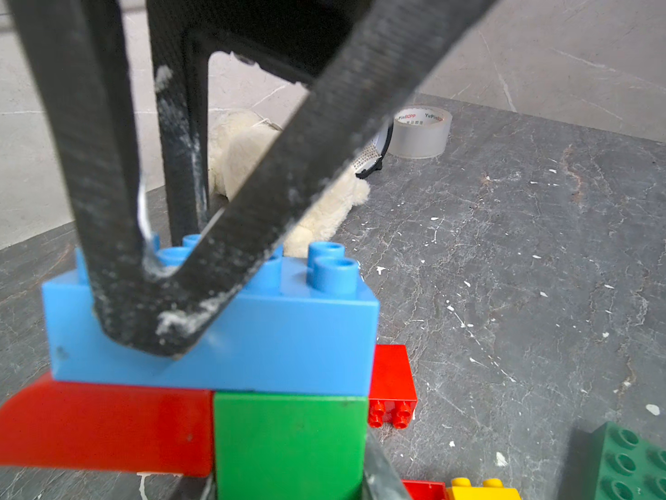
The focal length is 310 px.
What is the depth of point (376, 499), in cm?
6.2
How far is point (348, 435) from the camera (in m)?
0.065
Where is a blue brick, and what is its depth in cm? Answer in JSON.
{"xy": [290, 338], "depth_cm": 6.0}
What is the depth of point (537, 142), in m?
0.493
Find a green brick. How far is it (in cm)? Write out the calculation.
Position in the image: (290, 441)
Endpoints: (216, 469), (362, 474)
Size in pixels = sqrt((362 - 216)^2 + (474 - 469)^2) = 146 px
Physical size ≈ 3.1 cm
Distance from the camera = focal length * physical size / size in pixels = 310 * 3.1 / 146 = 6.6 cm
